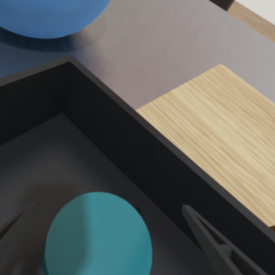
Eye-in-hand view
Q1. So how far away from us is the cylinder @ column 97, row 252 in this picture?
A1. around 9.0 centimetres

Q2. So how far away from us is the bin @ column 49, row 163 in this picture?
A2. around 15.1 centimetres

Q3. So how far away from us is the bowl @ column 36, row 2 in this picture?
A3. around 16.4 centimetres

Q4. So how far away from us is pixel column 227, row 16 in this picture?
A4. around 53.4 centimetres

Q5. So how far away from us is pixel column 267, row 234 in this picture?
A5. around 12.1 centimetres

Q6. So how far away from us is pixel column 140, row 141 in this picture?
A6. around 14.1 centimetres

